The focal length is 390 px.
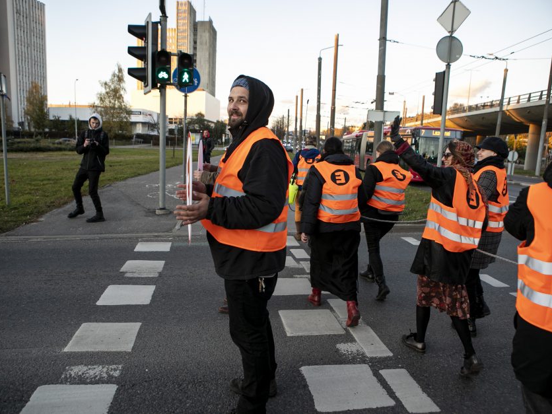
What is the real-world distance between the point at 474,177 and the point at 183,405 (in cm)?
339

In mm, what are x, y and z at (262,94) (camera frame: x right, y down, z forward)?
(-80, -657, 2286)

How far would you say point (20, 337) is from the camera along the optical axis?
3416 millimetres

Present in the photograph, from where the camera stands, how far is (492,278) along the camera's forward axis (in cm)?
568

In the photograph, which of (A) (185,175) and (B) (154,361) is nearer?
(A) (185,175)

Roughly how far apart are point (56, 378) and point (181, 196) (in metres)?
1.81

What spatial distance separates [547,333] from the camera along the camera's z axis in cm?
186

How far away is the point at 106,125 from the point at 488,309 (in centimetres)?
5328

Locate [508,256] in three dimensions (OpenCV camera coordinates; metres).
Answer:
(4.15, 0.88, 7.11)

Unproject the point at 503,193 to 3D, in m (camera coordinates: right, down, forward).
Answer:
(2.34, -0.14, 4.10)

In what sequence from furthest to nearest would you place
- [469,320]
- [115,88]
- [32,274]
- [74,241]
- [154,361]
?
[115,88]
[74,241]
[32,274]
[469,320]
[154,361]

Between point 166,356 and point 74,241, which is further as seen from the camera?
point 74,241

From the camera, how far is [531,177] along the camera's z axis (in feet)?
97.5

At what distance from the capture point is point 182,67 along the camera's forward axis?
323 inches

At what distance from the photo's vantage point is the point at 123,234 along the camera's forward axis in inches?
285

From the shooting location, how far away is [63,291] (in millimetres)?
4480

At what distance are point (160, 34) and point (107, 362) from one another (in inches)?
282

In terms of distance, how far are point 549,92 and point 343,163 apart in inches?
1239

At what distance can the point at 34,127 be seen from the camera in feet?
210

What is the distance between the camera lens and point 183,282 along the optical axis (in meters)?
4.97

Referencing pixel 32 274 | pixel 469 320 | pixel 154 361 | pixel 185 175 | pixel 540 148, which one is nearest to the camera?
pixel 185 175

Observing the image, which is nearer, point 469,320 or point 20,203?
point 469,320

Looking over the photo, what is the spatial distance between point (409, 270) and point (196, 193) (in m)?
4.69
